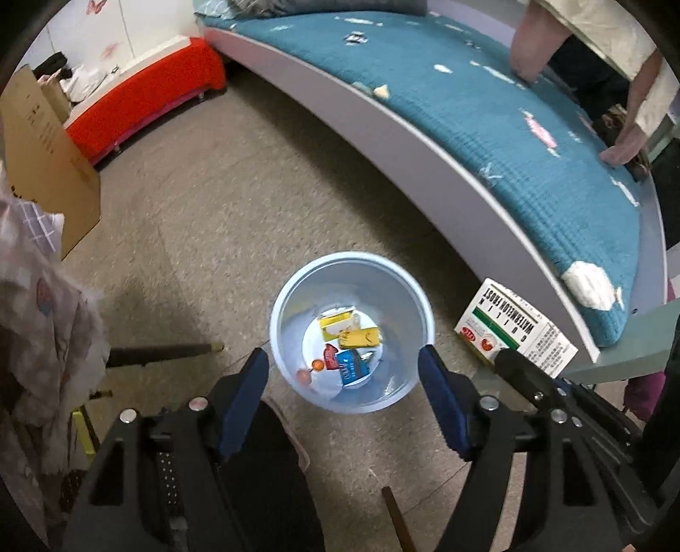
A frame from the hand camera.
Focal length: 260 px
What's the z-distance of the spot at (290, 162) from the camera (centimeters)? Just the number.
80.2
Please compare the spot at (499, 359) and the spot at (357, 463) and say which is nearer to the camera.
spot at (499, 359)
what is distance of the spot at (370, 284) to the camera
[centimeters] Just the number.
48.6
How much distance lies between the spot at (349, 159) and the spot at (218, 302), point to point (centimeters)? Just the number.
61.6
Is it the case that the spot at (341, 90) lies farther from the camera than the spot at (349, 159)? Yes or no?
No
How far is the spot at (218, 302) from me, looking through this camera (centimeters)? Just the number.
63.2
